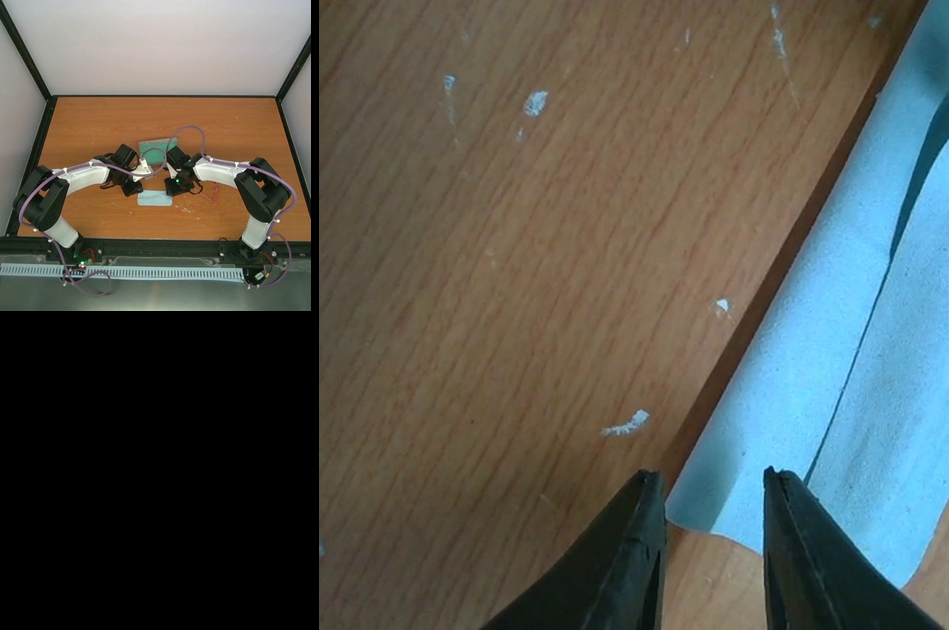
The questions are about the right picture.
Query: Is the gap between the fingertips and the cloth at (x=922, y=302) smaller than 30 millimeters?
1. Yes
2. No
Result: 2
